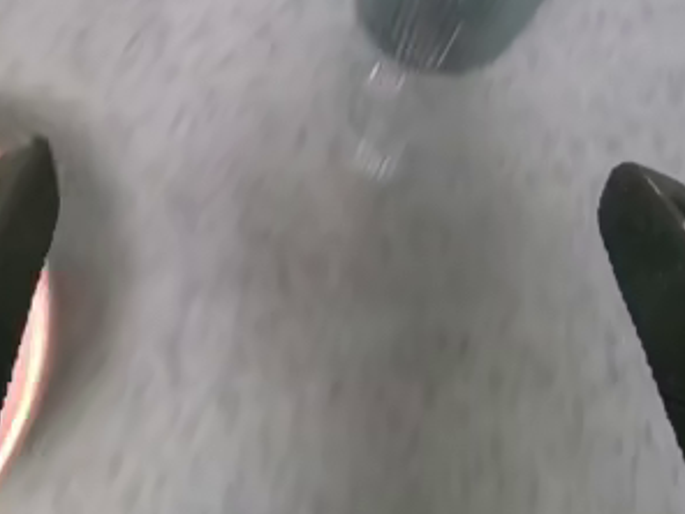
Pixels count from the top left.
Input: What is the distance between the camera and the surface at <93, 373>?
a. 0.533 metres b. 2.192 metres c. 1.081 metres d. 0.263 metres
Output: d
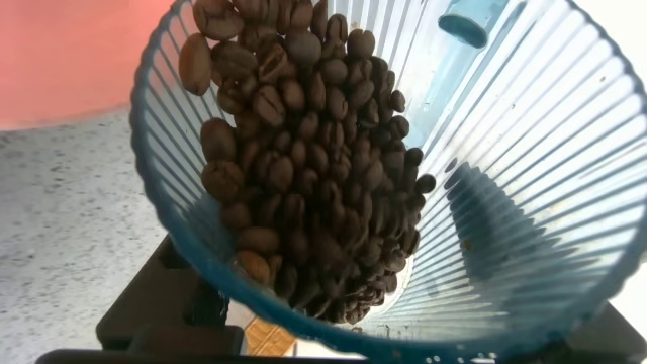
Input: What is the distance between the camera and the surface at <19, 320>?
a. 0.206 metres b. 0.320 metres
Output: a
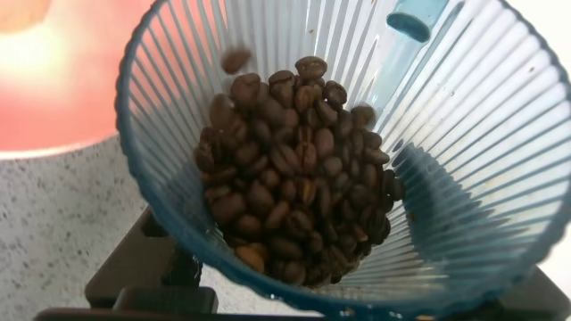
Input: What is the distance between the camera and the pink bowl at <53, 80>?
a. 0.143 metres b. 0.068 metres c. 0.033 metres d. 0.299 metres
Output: a
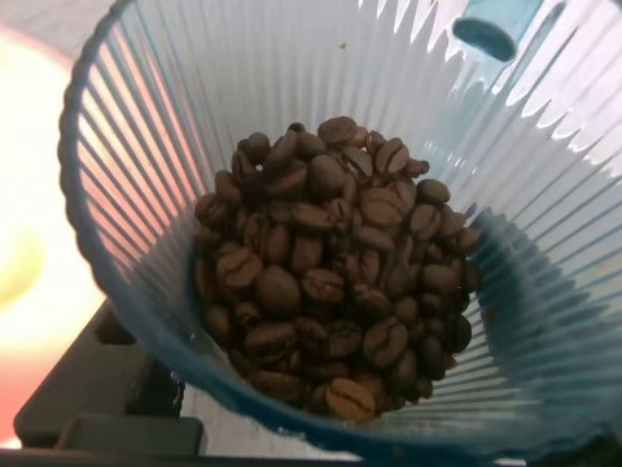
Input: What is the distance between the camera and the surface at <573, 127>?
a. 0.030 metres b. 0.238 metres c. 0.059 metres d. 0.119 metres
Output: d
